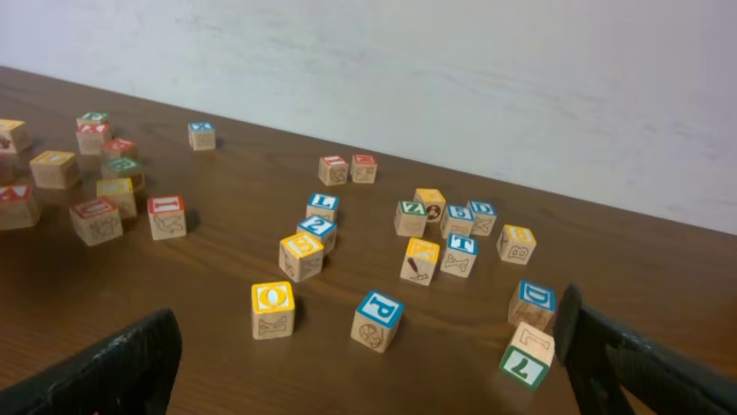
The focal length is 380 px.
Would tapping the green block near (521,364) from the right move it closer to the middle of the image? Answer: yes
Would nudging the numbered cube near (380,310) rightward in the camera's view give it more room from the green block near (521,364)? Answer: no
